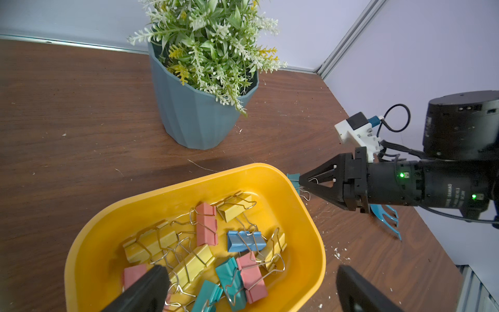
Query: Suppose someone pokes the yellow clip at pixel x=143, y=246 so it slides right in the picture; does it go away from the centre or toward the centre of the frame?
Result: Toward the centre
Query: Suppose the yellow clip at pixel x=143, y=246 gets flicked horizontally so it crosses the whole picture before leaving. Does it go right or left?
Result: Right
